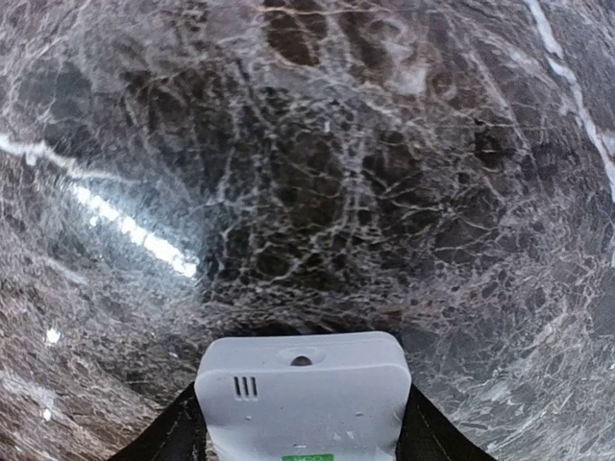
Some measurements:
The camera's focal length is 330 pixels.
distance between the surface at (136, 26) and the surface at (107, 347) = 0.10m
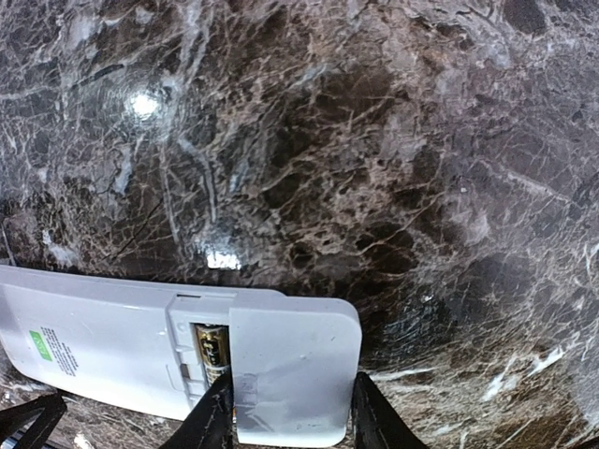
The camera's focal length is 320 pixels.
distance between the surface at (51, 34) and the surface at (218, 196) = 0.08m
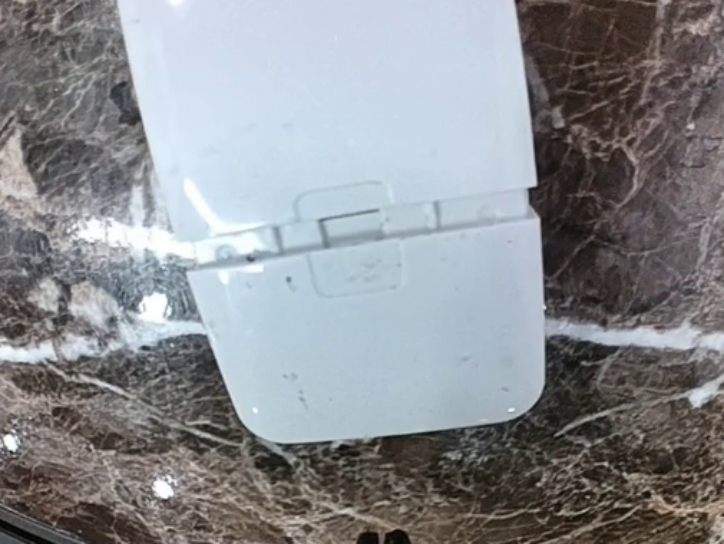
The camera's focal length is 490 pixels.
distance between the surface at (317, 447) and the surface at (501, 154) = 0.08m
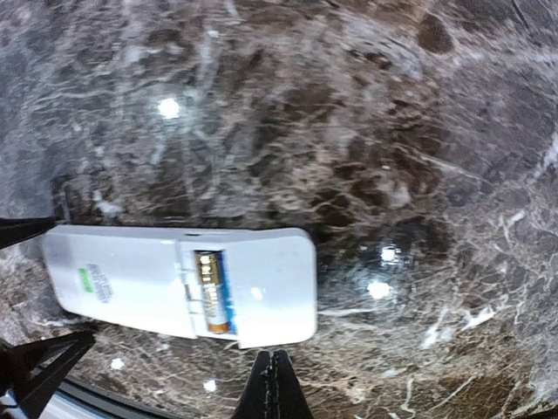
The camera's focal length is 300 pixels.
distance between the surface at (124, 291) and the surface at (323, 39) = 0.15m
